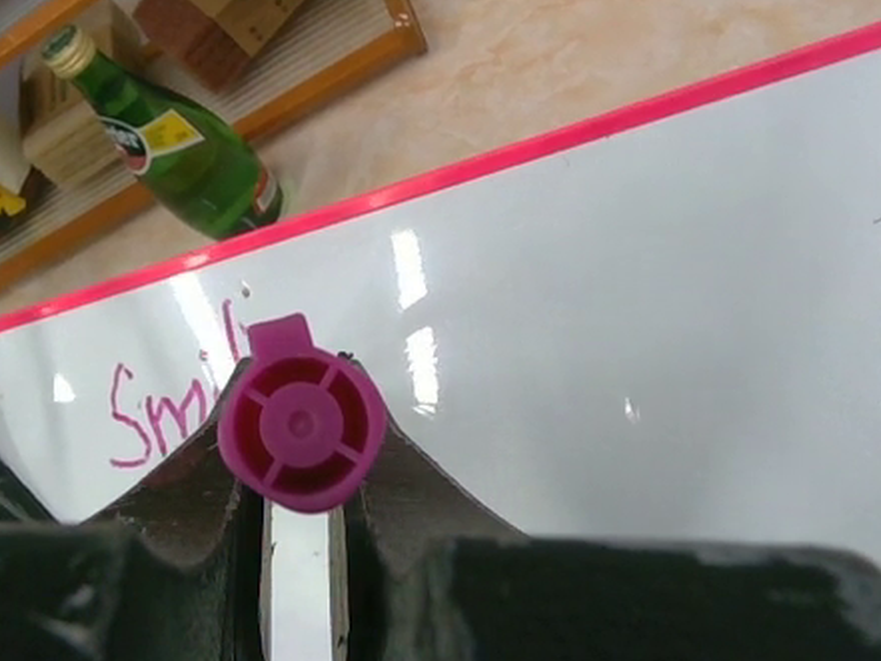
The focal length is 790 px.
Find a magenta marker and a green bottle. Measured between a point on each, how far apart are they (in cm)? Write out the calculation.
Magenta marker: at (304, 416), depth ≈ 7.9 cm
Green bottle: at (184, 152), depth ≈ 47.9 cm
Gap in the image plane ≈ 12.1 cm
Depth gap = 47.9 - 7.9 = 40.0 cm
Distance = √(gap in the image plane² + depth gap²) = √(12.1² + 40.0²) = 41.8 cm
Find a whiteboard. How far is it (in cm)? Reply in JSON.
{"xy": [670, 320], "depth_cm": 19.4}
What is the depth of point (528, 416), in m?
0.214
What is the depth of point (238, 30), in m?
0.596
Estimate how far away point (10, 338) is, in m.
0.289
